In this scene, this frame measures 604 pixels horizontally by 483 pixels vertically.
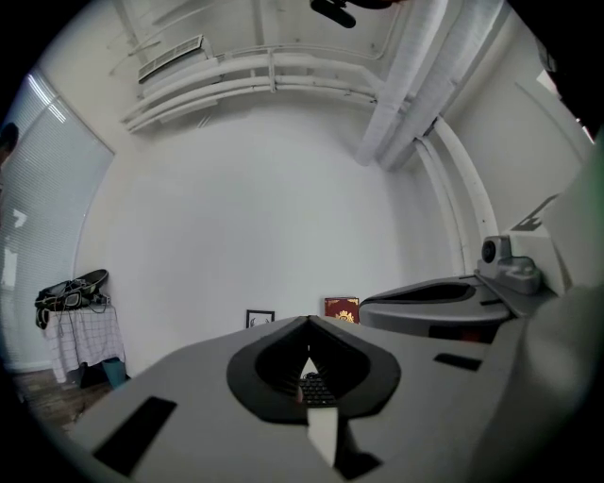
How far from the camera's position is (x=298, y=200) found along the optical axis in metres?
0.903

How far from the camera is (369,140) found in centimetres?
79.0

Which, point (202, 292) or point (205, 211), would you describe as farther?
point (205, 211)

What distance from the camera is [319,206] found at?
0.896 m

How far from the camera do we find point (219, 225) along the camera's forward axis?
33.16 inches

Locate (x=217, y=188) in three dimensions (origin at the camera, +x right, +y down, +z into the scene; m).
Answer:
(-0.641, -0.408, 0.926)

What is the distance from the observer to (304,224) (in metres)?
0.856

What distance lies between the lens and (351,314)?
0.661 metres

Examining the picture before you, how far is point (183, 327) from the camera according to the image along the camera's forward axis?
0.653 meters

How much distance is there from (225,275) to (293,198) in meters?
0.642

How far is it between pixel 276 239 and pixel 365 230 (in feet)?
1.836

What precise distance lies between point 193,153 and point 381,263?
6.125 ft

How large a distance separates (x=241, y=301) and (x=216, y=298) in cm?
15.6

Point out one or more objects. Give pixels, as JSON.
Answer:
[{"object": "keyboard", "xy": [316, 389]}]

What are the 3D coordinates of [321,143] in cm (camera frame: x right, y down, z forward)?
(14.9, -85.1, 107.1)

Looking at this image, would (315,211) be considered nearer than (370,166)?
Yes

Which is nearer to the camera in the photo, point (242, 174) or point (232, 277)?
point (232, 277)

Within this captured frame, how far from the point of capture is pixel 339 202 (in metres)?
0.908
